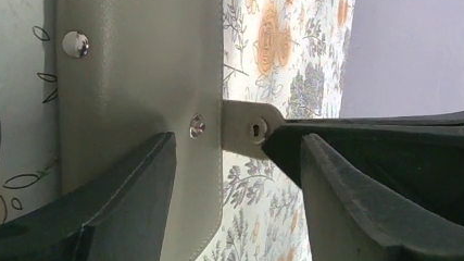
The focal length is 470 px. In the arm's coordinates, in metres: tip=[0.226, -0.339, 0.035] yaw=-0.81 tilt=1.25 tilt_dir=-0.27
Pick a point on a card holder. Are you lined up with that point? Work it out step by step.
Card holder: at (140, 59)
Going straight down, the gripper lands at: (179, 132)
Error right in the image ≈ -0.016 m
Error up in the image ≈ 0.031 m
Image right, in the arm's axes = (cos(yaw), sin(yaw)) = (cos(-0.81), sin(-0.81)) = (0.689, -0.724)
Image up, in the arm's axes = (-sin(yaw), cos(yaw)) = (0.724, 0.689)
Move = error right × image right + error up × image up = -0.016 × (0.689, -0.724) + 0.031 × (0.724, 0.689) = (0.011, 0.033) m
Goal = tip + move = (0.226, -0.339) + (0.011, 0.033) = (0.237, -0.306) m
Distance to move = √(0.011² + 0.033²) = 0.035 m
Lined up (within 0.02 m)? 0.035 ≥ 0.02, so no
